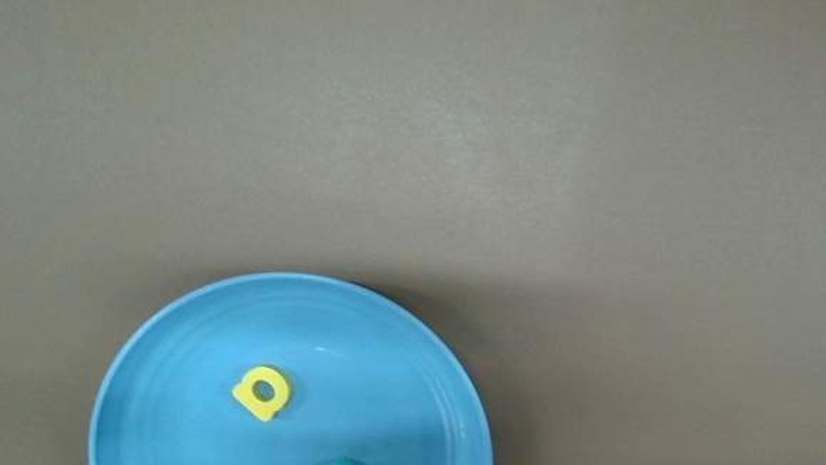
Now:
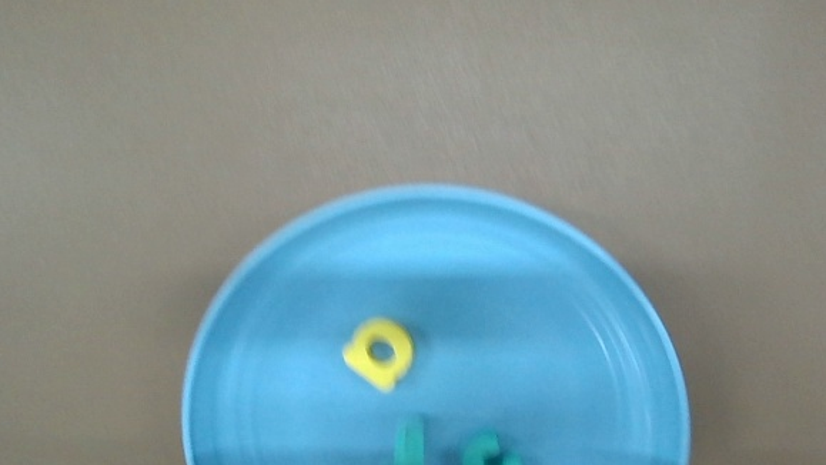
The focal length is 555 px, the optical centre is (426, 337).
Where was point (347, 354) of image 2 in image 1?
[235, 389]
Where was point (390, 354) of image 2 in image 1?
[270, 392]
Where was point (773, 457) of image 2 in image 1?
out of view
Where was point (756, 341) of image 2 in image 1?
[554, 405]
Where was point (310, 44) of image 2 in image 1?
[224, 145]
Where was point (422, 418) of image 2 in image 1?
[294, 445]
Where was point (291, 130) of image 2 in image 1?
[203, 209]
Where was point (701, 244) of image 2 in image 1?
[516, 329]
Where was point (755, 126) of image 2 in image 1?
[558, 247]
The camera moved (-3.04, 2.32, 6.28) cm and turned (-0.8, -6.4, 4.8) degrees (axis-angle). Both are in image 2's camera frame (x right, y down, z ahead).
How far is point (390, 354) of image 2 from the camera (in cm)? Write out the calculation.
Match in image 1: (270, 392)
Lens distortion: small
Corrected for the turn = (270, 392) rotated by (0.8, 6.4, -4.8) degrees = (340, 393)
Shift in x = 340 − 390 = -50 px
Pixels from centre = 340 − 426 = -86 px
Depth = (focal length × move right − pixels from centre × move ahead) / shift = (555 × (-3.04) − (-86) × 6.28) / (-50) = (-1687.2 − (-540.08)) / (-50) = -1147.12 / (-50) = 22.9 cm
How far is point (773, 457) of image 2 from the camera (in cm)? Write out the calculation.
Match in image 1: out of view, so can't triangulate
Depth by eye ≈ 23.1 cm
